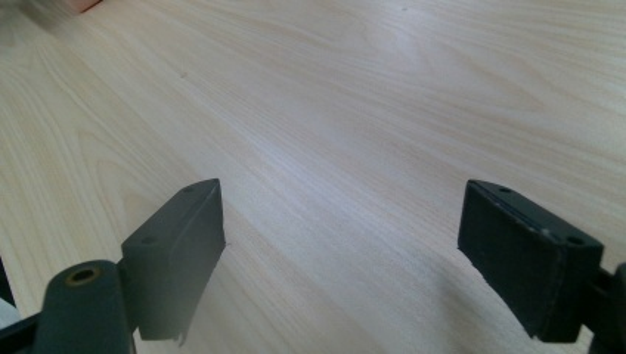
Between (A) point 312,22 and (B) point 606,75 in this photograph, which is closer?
(B) point 606,75

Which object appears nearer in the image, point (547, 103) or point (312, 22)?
point (547, 103)

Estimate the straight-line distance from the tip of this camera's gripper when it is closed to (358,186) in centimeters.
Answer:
4.6

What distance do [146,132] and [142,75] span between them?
0.07 metres

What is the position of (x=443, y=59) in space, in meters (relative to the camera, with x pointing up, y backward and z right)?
(0.068, -0.186, 0.076)

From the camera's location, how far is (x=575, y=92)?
6.12 inches

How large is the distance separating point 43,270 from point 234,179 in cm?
11.4

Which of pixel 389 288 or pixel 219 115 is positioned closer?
pixel 389 288

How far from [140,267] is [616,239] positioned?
0.519 feet

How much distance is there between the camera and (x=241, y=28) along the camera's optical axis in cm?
25.2

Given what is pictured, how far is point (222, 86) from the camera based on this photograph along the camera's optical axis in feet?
0.72

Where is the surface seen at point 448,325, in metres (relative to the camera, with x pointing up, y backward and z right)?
(-0.055, -0.117, 0.050)

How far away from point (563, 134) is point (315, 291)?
13.3 centimetres

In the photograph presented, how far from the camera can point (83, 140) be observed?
8.82 inches

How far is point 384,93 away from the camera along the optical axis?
7.21 inches

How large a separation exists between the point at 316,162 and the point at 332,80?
0.199ft

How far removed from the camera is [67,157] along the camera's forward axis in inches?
8.61

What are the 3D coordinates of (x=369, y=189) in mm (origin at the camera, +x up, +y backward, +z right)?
(-6, -154, 27)

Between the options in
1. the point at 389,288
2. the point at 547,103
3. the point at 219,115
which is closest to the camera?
the point at 389,288

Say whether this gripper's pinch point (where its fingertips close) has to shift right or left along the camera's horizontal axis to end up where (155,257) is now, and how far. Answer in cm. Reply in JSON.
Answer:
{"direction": "left", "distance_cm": 4.0}

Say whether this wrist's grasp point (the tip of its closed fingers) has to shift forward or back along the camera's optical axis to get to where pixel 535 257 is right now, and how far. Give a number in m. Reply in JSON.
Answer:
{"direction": "back", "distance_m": 0.043}

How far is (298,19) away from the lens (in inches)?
9.48

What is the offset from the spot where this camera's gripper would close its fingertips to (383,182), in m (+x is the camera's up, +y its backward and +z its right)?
(0.004, -0.042, 0.025)

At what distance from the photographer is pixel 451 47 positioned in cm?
19.0

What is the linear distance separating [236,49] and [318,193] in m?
0.14

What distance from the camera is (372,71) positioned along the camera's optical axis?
0.19 meters

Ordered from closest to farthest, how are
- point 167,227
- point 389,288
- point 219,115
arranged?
point 167,227
point 389,288
point 219,115
